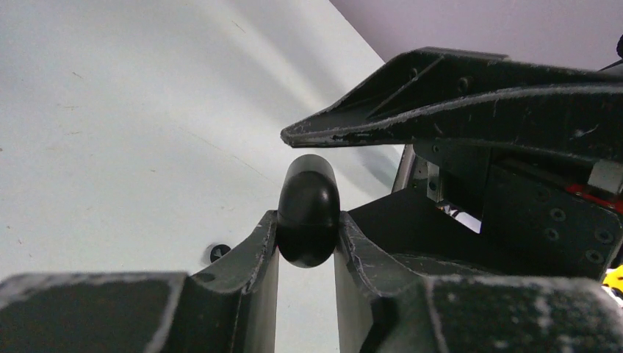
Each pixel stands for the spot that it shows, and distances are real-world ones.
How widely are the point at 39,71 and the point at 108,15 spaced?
109 millimetres

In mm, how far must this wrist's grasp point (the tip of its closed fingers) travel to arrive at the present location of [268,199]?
296

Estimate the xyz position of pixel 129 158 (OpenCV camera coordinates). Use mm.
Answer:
(-203, -20, 347)

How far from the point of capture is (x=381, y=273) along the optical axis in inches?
3.01

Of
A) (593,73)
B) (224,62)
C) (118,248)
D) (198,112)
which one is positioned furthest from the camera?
(224,62)

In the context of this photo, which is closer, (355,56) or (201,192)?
(201,192)

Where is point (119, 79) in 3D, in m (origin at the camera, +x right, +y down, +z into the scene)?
(-0.226, -0.113, 0.364)

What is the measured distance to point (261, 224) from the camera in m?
0.122

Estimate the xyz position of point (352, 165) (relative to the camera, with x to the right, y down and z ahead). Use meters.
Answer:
(0.068, -0.019, 0.560)

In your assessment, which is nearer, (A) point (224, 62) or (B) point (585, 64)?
(A) point (224, 62)

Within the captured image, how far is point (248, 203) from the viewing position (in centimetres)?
41.9

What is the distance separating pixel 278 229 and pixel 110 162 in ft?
0.972

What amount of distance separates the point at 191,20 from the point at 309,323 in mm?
450

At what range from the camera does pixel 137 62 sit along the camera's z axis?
382 millimetres

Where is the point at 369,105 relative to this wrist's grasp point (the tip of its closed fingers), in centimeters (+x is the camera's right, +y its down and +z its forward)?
(2.9, -5.4, 0.6)

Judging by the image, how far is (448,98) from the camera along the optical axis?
0.471ft

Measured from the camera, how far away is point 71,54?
0.341 m

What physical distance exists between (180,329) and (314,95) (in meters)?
0.539

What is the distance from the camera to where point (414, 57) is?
155 millimetres

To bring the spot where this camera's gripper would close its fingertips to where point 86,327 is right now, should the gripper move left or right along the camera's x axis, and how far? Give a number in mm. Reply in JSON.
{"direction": "left", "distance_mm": 21}

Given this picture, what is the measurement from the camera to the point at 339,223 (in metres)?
0.126

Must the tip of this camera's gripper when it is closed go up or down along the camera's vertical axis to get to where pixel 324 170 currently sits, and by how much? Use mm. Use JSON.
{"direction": "up", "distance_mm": 22}

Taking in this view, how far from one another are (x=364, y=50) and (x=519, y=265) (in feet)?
2.087

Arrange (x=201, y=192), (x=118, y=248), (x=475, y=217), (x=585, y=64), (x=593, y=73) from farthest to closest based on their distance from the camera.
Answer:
1. (x=585, y=64)
2. (x=201, y=192)
3. (x=118, y=248)
4. (x=475, y=217)
5. (x=593, y=73)

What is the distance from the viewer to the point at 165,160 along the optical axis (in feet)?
1.214

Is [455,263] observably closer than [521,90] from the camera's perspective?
No

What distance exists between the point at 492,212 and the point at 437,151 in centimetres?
4.2
